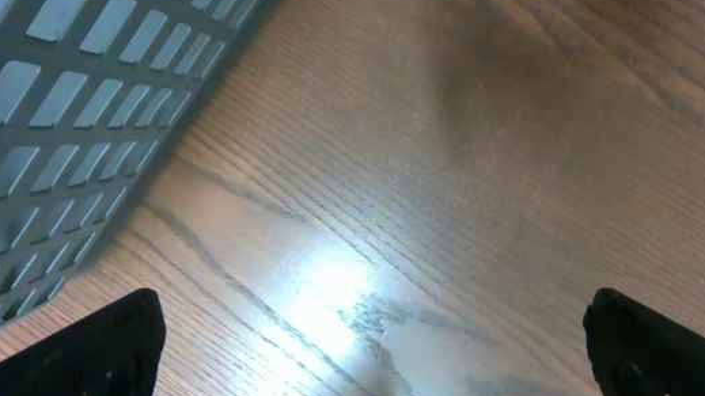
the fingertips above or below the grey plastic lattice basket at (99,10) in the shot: below
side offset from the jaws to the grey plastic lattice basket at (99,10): 10 cm to the left
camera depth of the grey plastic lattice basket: 16 cm
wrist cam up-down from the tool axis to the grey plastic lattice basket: 5 cm up
